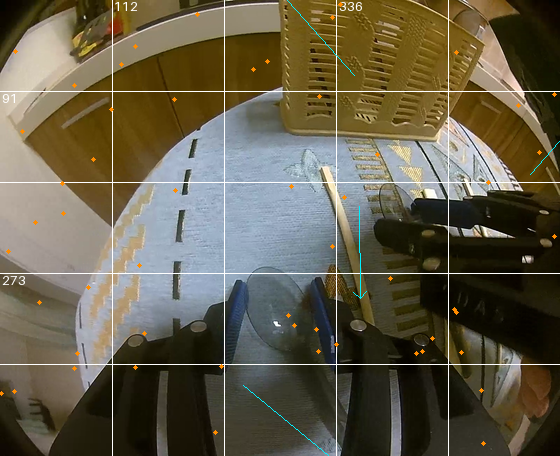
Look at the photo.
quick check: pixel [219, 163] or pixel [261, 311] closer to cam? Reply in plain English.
The closer one is pixel [261, 311].
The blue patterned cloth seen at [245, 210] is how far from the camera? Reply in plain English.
The depth is 6.0 in.
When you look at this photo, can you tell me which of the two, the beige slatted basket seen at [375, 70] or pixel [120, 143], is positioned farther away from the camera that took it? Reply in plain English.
Pixel [120, 143] sits farther back.
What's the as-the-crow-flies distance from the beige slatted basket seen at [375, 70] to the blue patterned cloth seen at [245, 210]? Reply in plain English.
Approximately 5.9 in.
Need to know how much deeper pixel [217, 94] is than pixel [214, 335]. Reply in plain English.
I'd say 9.2 in.
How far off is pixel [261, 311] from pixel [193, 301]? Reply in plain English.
About 1.8 in, straight-line.
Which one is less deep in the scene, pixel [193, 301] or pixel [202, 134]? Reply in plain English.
Pixel [193, 301] is nearer.
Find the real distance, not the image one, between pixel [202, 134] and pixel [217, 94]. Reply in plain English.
7.2 in or so.
